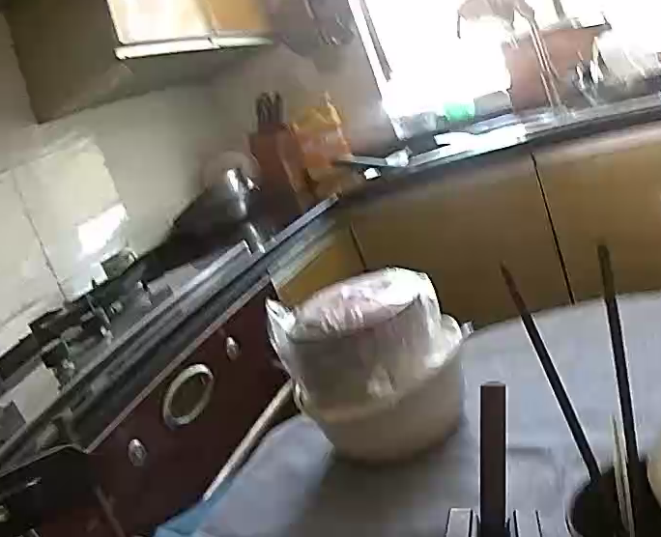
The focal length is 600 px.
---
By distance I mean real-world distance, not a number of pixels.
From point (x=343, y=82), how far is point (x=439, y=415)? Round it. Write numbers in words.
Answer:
Fifty-six inches.
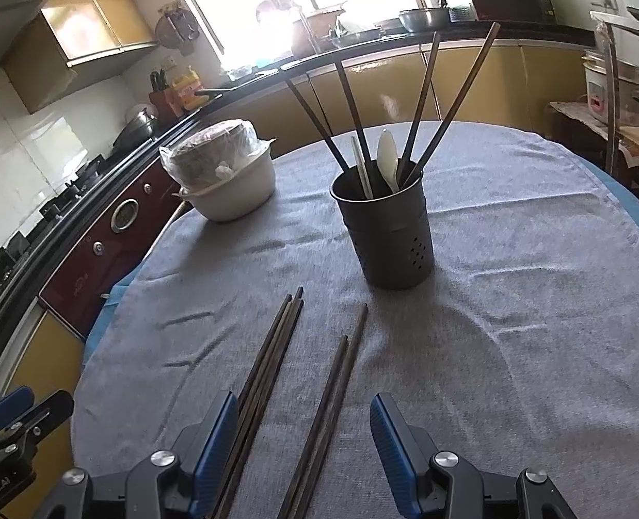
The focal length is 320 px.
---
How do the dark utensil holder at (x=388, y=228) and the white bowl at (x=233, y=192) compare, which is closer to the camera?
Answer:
The dark utensil holder.
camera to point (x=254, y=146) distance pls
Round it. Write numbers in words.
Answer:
Twenty inches.
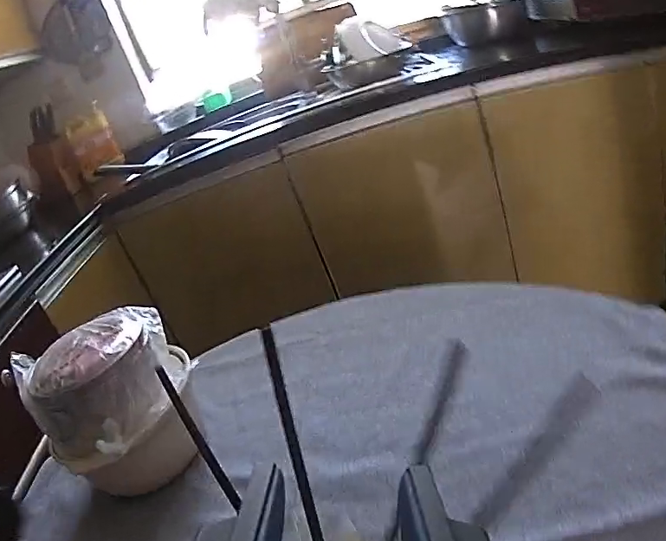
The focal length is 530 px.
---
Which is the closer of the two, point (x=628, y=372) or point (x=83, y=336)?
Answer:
Point (x=628, y=372).
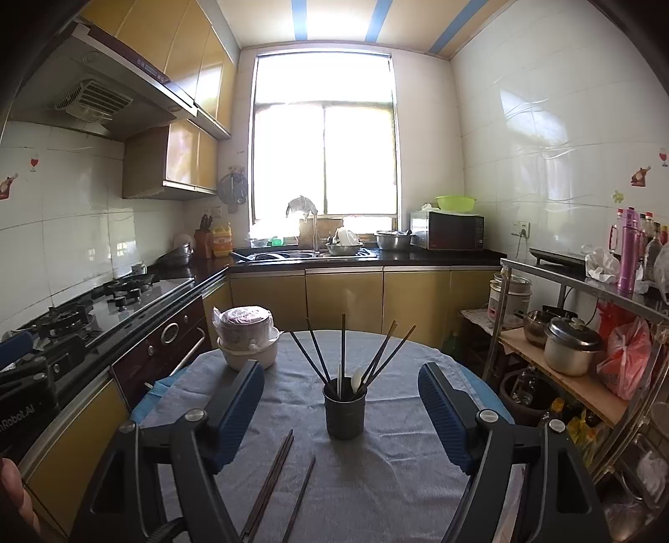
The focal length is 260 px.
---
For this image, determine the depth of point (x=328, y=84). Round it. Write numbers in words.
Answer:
Sixty-one inches.
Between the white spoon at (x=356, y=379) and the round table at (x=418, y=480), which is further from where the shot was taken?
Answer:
The white spoon.
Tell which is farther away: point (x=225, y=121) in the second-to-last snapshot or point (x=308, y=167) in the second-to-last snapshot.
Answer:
Point (x=225, y=121) in the second-to-last snapshot.
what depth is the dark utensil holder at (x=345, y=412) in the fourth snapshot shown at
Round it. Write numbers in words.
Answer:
Sixteen inches.
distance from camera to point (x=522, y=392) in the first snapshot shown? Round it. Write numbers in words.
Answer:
Twenty-three inches.
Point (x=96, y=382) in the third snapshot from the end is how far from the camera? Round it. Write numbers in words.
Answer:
Fourteen inches.
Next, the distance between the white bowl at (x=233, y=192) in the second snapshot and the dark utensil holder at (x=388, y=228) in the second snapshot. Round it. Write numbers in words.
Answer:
Thirteen inches.
